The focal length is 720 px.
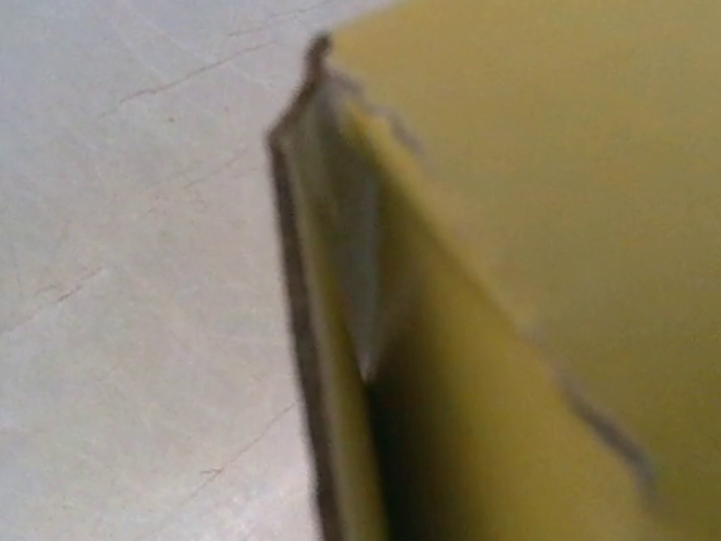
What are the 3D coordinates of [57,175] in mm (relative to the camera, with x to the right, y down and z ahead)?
(-89, -28, 221)

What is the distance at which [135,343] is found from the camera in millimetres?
236

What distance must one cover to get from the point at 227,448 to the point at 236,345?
0.037 meters

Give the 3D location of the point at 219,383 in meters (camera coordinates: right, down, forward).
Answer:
(-0.049, 0.040, 0.254)

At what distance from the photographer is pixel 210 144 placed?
0.822 ft

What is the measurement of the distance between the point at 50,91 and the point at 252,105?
0.067 metres

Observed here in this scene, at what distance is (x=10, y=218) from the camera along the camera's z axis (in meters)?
0.213

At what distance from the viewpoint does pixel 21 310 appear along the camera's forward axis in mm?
215

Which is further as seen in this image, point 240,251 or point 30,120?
point 240,251

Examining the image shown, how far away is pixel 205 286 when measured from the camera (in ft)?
0.821

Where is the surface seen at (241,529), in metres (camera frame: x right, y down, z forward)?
(-0.043, 0.094, 0.260)

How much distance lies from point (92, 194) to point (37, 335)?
45 millimetres

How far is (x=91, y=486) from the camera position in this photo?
8.95 inches

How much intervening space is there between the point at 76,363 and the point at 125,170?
62mm

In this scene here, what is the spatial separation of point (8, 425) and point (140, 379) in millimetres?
40

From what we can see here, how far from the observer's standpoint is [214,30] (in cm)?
25.1

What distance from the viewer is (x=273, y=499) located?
268mm

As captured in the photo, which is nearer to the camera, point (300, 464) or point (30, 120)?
point (30, 120)

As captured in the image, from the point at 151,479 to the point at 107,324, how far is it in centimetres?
5.3

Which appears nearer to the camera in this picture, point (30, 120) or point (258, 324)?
point (30, 120)

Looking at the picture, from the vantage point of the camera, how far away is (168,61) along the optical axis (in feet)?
0.791
